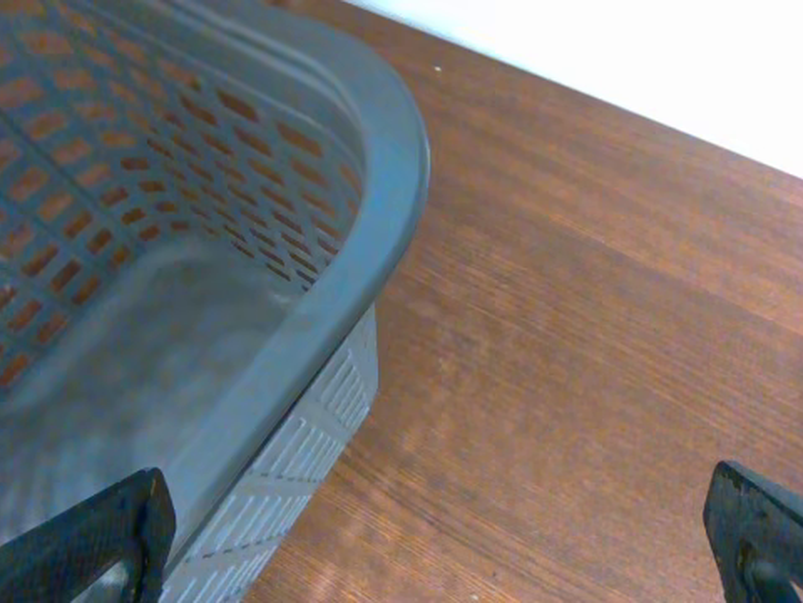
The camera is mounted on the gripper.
Depth-wise, along the approach, the grey slotted basket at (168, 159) lies in front of the fingers by 295 millimetres.
The grey slotted basket lies to the gripper's left.
